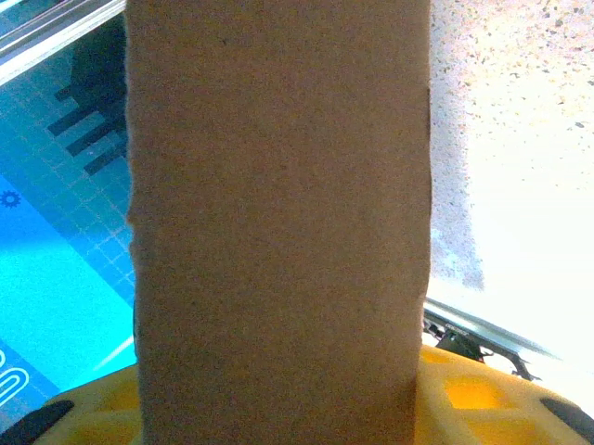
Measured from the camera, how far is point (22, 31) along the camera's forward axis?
574 mm

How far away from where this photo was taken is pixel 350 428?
0.067m

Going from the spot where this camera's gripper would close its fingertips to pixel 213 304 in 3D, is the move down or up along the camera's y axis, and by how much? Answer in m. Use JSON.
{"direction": "up", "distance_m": 0.022}

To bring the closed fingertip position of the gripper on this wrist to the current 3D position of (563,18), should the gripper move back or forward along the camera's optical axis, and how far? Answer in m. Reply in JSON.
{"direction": "forward", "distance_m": 0.083}

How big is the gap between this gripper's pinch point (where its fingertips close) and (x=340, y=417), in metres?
0.028

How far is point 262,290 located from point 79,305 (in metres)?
0.738

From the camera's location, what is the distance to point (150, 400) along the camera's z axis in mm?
60

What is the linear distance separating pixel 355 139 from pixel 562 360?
0.444 meters

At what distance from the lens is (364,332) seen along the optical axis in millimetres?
66

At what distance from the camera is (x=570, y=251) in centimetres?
27.1

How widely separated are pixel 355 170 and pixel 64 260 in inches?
28.98

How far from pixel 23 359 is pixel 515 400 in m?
0.815

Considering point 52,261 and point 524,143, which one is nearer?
point 524,143

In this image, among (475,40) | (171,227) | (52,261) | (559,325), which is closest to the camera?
(171,227)

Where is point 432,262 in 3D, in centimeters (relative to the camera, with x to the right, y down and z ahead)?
(17.7, 4.8, 47.8)

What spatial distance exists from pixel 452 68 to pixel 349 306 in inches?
9.47

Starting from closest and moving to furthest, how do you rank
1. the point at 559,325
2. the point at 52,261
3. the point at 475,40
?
the point at 475,40, the point at 559,325, the point at 52,261

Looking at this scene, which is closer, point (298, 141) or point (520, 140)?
point (298, 141)

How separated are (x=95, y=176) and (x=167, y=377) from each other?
70.1 cm

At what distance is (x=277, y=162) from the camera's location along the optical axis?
6.1cm

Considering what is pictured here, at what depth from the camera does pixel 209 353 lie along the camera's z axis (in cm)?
6.0

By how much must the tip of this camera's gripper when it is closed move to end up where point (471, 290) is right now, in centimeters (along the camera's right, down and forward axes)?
(21.0, 4.4, 34.9)

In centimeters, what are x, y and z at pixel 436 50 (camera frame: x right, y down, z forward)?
(9.5, -12.1, 24.9)

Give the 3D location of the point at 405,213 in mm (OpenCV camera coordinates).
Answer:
(20, -2, 66)

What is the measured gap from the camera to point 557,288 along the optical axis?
1.019 feet

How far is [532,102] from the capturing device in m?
0.217
